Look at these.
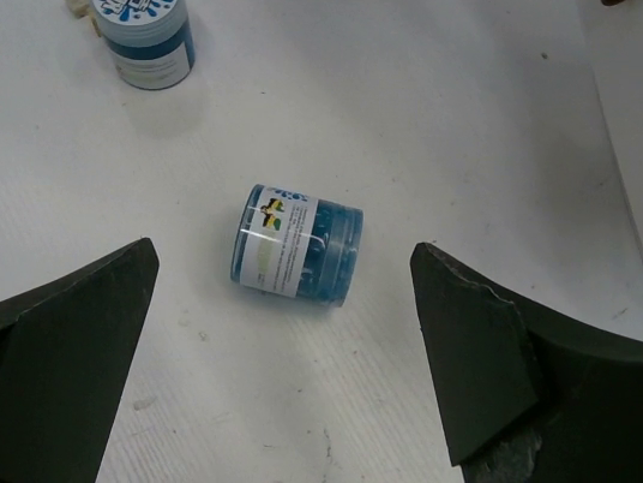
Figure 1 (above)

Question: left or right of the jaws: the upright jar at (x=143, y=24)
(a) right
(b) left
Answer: (b) left

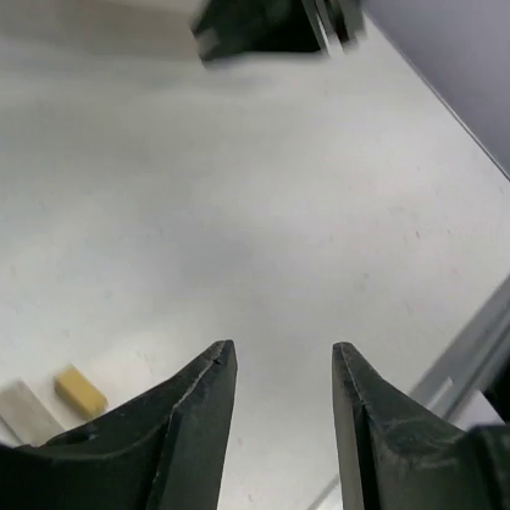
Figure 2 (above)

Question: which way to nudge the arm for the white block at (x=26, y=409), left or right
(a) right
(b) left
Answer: (b) left

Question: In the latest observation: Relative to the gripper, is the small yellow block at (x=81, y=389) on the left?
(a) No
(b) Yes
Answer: (b) Yes

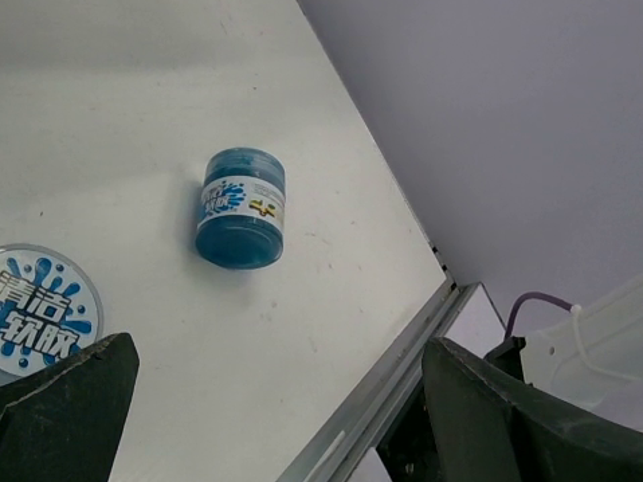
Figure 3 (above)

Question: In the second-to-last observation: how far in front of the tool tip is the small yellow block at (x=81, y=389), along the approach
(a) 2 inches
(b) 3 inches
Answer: (a) 2 inches

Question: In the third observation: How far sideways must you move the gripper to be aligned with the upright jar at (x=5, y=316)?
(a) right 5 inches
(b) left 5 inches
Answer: (b) left 5 inches

